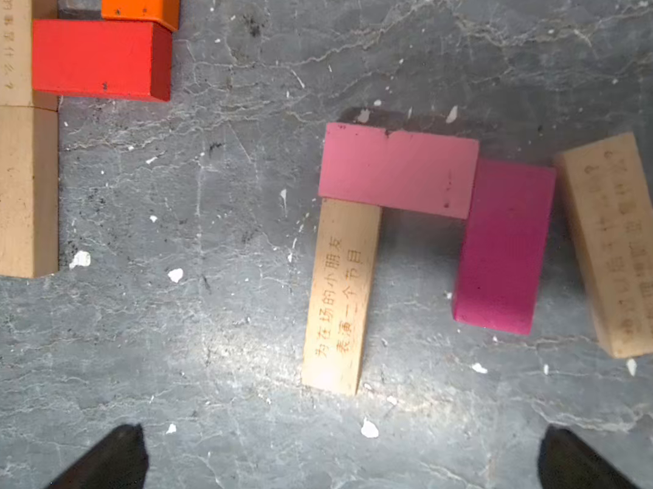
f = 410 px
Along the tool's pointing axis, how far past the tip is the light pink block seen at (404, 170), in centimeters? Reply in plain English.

8.8 centimeters from the fingertips.

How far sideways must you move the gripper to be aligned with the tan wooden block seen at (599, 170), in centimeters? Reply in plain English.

Best guess: 9.1 centimeters right.

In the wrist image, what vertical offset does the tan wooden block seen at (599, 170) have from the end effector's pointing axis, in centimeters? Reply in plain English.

Offset is 3.4 centimeters up.

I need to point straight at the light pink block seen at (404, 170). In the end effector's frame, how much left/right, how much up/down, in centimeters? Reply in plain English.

Shift 2.0 centimeters right and 3.0 centimeters up.

